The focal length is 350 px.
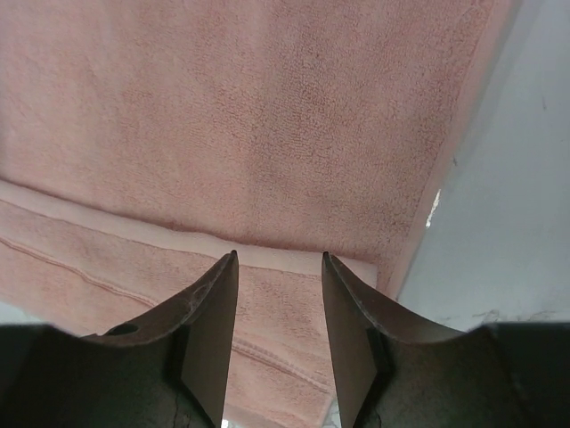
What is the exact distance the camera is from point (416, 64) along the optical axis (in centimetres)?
16.4

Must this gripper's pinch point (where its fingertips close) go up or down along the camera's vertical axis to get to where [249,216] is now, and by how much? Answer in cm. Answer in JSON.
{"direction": "up", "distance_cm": 2.0}

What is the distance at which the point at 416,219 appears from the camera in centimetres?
18.2

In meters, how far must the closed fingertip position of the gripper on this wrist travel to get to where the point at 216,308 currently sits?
0.051

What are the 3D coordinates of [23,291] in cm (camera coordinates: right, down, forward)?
(-22.3, 6.5, 29.6)

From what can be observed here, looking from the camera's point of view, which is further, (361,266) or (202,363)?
(361,266)

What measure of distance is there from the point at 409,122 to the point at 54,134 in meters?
0.221

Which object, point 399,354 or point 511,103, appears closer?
point 399,354

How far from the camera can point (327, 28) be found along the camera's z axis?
0.168 meters

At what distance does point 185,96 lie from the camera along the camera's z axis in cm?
19.0

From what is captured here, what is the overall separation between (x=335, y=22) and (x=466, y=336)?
0.166 metres

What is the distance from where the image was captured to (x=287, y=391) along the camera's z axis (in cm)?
23.6

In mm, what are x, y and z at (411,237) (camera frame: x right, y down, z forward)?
(68, 12, 186)

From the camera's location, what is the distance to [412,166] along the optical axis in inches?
6.94

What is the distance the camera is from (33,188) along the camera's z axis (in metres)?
0.247

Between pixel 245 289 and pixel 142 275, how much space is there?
8.4 cm

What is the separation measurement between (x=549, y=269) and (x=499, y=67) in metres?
0.100

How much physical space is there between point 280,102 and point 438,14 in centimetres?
8.3

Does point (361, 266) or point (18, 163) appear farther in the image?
point (18, 163)

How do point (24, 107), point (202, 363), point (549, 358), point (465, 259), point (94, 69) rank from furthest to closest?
point (24, 107) > point (94, 69) > point (465, 259) > point (202, 363) > point (549, 358)

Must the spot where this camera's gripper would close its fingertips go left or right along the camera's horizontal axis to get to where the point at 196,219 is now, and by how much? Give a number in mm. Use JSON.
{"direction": "left", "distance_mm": 51}

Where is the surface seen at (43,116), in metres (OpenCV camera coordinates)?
(-0.159, -0.065, 0.227)

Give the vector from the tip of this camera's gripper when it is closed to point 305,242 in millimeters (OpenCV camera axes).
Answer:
(15, -5, 51)

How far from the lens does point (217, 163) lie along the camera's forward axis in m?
0.195

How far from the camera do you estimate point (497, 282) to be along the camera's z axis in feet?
0.583

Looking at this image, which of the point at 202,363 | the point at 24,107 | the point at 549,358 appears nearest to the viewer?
the point at 549,358

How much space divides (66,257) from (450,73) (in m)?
0.285
